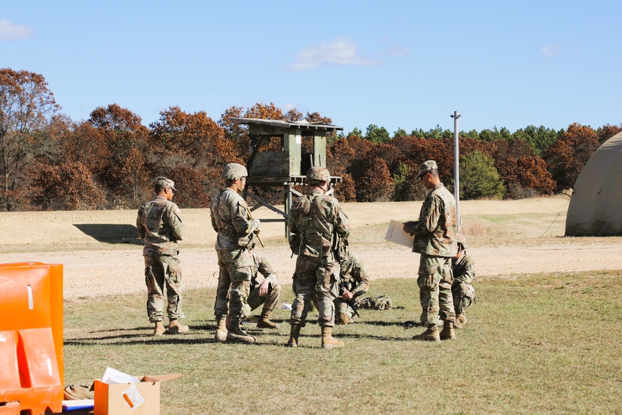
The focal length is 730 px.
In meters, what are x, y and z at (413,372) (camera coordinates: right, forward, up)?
(1.05, 7.41, -1.68)

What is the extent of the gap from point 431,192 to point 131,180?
3689cm

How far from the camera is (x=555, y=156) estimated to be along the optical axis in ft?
208

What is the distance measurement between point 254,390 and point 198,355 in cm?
176

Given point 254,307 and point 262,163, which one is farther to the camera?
point 262,163

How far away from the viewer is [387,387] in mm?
6818

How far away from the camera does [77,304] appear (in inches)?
510

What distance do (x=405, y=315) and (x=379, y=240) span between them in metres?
17.0

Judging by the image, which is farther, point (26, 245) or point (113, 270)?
point (26, 245)

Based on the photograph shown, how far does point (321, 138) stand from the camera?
1084 inches

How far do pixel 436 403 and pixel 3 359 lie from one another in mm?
3603

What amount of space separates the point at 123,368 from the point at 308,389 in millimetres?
2178

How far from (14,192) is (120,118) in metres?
20.1

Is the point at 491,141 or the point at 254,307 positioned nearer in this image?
the point at 254,307

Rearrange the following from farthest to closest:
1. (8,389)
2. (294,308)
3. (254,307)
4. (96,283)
(96,283)
(254,307)
(294,308)
(8,389)

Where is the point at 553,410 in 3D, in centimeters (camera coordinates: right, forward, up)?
(199, 598, -167)

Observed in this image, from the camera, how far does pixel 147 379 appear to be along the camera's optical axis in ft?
20.0

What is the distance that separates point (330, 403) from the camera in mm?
6301

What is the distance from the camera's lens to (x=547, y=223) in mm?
37712

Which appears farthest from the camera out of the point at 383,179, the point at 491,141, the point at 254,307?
the point at 491,141

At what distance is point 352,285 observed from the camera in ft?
36.5

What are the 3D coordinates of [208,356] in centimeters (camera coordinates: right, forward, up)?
(-116, 828, -169)

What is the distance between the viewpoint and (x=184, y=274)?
17127 mm
